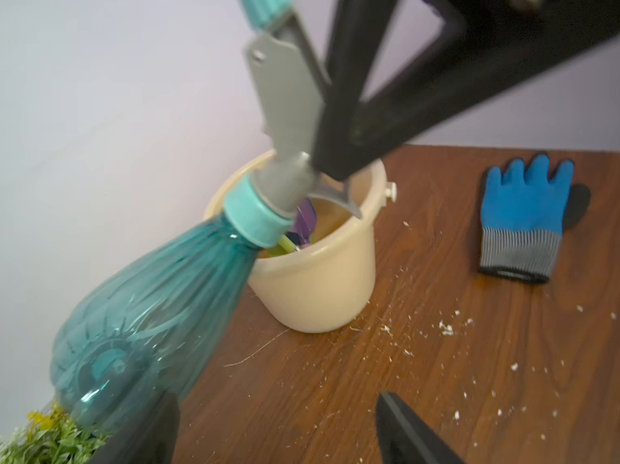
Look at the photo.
Measured along the approach axis, the fingertips are short of the bucket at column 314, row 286 by 18.1 centimeters.
Aiming the tool tip at the plant without moving forward requires 16.3 centimeters to the left and 15.8 centimeters down.
The bucket is positioned to the gripper's right.
